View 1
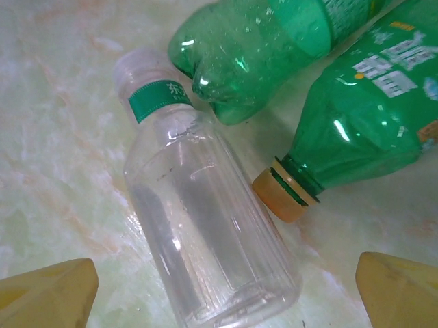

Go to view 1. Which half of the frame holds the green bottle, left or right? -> right
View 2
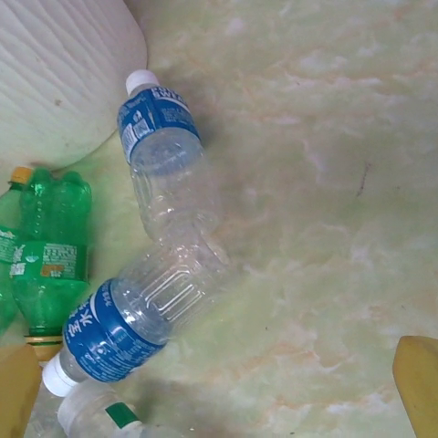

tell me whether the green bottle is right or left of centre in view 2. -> left
